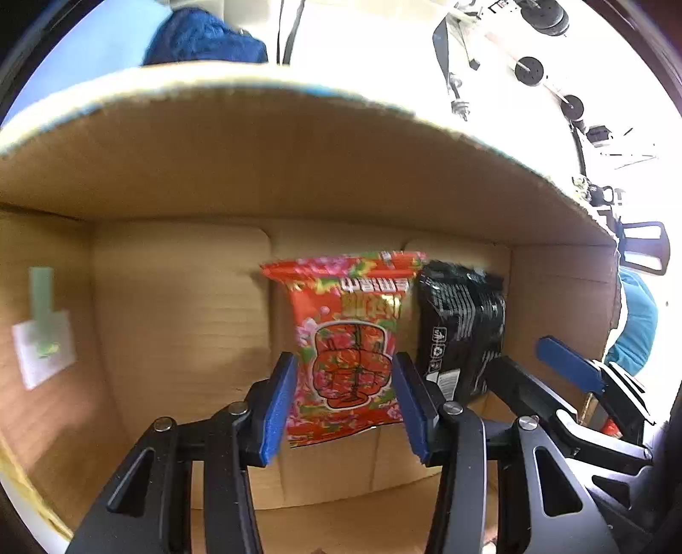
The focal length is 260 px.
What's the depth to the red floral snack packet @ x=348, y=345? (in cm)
13.2 cm.

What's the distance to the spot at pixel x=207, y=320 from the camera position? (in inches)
5.4 in.

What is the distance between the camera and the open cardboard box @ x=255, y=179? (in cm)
7.7 cm.

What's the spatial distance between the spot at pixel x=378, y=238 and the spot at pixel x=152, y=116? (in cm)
13.9 cm.

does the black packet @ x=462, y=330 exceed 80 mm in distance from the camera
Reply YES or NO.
YES.

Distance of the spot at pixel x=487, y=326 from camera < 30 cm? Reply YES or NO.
YES.

